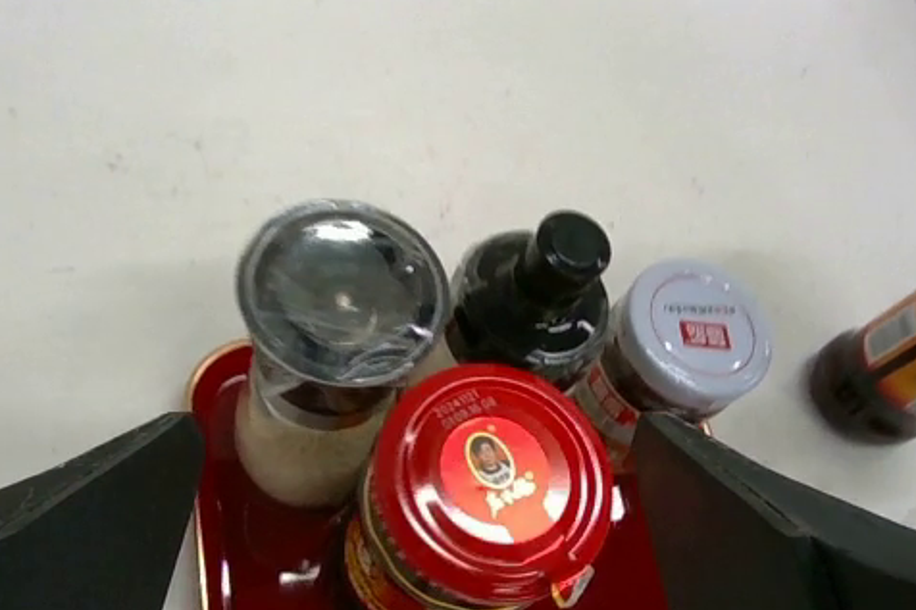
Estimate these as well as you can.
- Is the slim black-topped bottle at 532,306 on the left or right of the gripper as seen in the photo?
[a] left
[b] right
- b
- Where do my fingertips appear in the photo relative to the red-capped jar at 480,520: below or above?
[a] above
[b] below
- a
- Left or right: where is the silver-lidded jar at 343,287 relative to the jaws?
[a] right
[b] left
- b
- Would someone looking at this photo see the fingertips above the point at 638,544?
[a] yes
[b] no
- a
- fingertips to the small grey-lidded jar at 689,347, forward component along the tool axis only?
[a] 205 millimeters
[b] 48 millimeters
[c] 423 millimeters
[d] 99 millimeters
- d
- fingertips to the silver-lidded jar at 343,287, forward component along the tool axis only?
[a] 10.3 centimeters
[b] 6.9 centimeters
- b
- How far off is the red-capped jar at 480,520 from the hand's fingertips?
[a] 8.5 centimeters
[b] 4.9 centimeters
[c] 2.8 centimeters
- b
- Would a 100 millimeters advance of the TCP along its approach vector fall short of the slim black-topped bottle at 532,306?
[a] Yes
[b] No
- b
